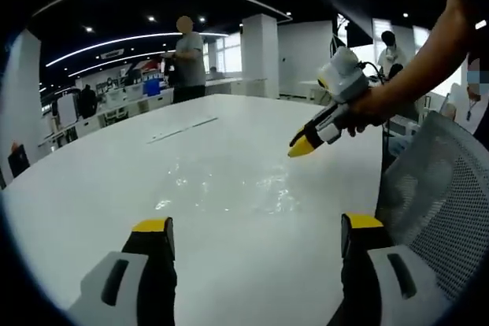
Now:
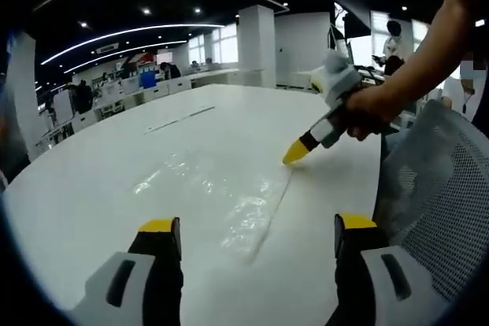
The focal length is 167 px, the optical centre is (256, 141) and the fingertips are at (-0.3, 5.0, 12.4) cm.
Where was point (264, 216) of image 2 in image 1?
[266, 220]
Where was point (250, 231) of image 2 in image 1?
[252, 234]
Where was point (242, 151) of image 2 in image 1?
[244, 160]
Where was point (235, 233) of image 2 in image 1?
[237, 236]
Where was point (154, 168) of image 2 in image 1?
[157, 176]
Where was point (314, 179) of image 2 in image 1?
[317, 184]
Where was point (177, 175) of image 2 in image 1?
[179, 182]
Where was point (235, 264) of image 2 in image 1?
[238, 266]
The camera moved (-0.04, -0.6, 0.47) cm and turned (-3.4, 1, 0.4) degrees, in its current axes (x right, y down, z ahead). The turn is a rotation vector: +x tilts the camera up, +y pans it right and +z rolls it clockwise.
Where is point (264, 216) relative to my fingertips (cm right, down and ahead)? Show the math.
In image 1: (266, 220)
Lens distortion: small
Without the rotation = (266, 220) rotated by (3.4, -1, -0.4) degrees = (263, 208)
Shift in y = 208 - 216 = -8 px, too small to triangulate
Depth by eye ≈ 19.4 cm
Right of the camera ≈ 1.1 cm
Down from the camera ≈ 9.5 cm
Offset = (right, down, depth) - fingertips = (1.1, 9.5, 19.4) - (-0.3, 5.0, 12.4) = (1.4, 4.5, 7.0) cm
If I closed now, would that point be between the fingertips? no
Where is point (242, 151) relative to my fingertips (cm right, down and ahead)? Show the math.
In image 1: (244, 160)
Lens distortion: small
Without the rotation = (244, 160) rotated by (3.4, -1, -0.4) degrees = (241, 150)
Shift in x = 241 - 242 = -1 px, too small to triangulate
Depth by eye ≈ 33.8 cm
Right of the camera = (x - centre x) × depth / focal length = (242 - 256) × 33.8 / 167 = -2.8 cm
Down from the camera = (y - centre y) × depth / focal length = (151 - 141) × 33.8 / 167 = 2.0 cm
Offset = (right, down, depth) - fingertips = (-2.8, 2.0, 33.8) - (-0.3, 5.0, 12.4) = (-2.5, -3.0, 21.4) cm
If I closed now, would that point be between the fingertips? no
